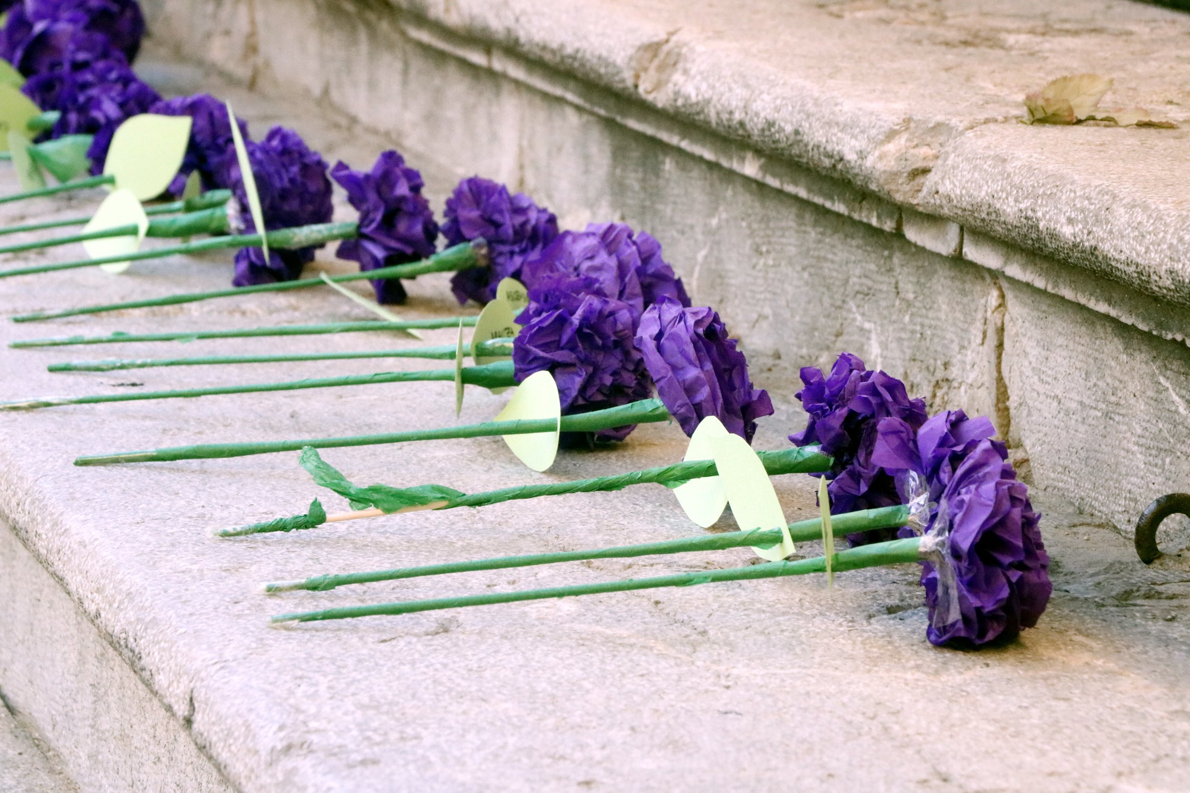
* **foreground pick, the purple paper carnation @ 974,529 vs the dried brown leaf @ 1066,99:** purple paper carnation
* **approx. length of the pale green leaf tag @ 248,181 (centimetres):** 8
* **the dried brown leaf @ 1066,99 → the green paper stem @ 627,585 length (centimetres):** 33
